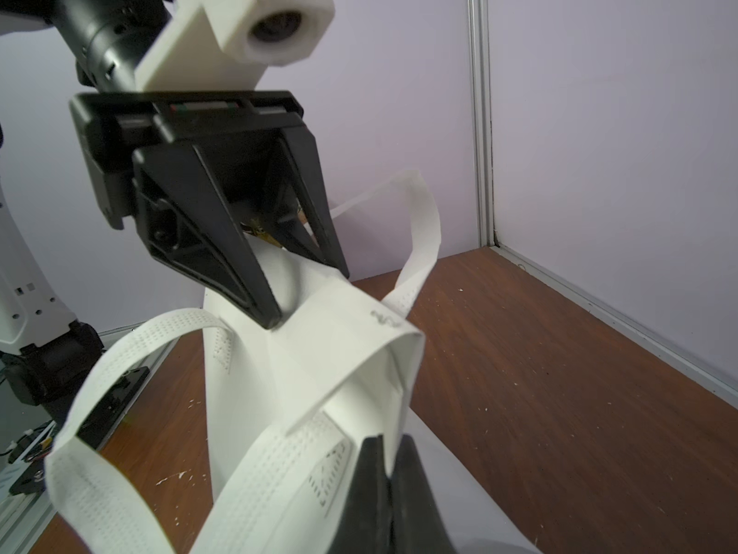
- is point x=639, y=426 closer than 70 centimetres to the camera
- yes
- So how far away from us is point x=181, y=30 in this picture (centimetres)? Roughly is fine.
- approx. 11 centimetres
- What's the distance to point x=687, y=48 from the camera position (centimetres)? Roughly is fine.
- approx. 30 centimetres
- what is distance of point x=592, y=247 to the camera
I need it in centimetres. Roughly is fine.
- approx. 47 centimetres
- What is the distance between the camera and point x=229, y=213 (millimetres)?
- approx. 136 millimetres
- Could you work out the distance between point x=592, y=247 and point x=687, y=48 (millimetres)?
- approx. 242 millimetres
